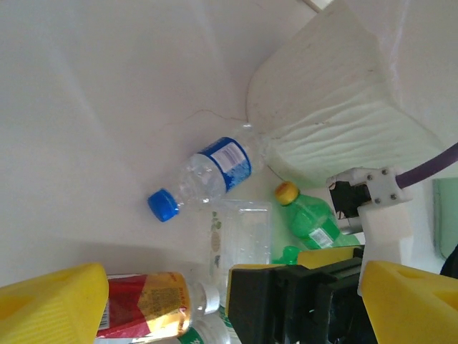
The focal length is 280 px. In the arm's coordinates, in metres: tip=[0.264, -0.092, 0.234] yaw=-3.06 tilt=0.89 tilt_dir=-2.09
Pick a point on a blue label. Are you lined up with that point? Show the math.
Blue label: at (226, 153)
Going straight down, the gripper lands at: (104, 255)
Error right in the picture ≈ 0.103 m
Error up in the picture ≈ 0.105 m
Picture right, in the arm's axes = (cos(yaw), sin(yaw)) = (cos(-3.06), sin(-3.06)) = (-0.997, -0.082)
Picture up, in the arm's axes = (-sin(yaw), cos(yaw)) = (0.082, -0.997)
Move = error right · picture right + error up · picture up = 0.103 · (-0.997, -0.082) + 0.105 · (0.082, -0.997) = (-0.094, -0.113) m
Goal = tip + move = (0.264, -0.092) + (-0.094, -0.113) = (0.170, -0.205) m
Length of the move = √((-0.094)² + (-0.113)²) = 0.147 m
Lined up (within 0.02 m)? 0.147 ≥ 0.02, so no
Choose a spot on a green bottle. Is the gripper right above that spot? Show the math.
Green bottle: at (310, 218)
Going straight down, the gripper lands at: (104, 255)
Error right in the picture ≈ 0.235 m
Error up in the picture ≈ 0.040 m
Picture right, in the arm's axes = (cos(yaw), sin(yaw)) = (cos(-3.06), sin(-3.06)) = (-0.997, -0.082)
Picture up, in the arm's axes = (-sin(yaw), cos(yaw)) = (0.082, -0.997)
Move = error right · picture right + error up · picture up = 0.235 · (-0.997, -0.082) + 0.040 · (0.082, -0.997) = (-0.231, -0.059) m
Goal = tip + move = (0.264, -0.092) + (-0.231, -0.059) = (0.033, -0.151) m
Length of the move = √((-0.231)² + (-0.059)²) = 0.238 m
Lined up (within 0.02 m)? 0.238 ≥ 0.02, so no
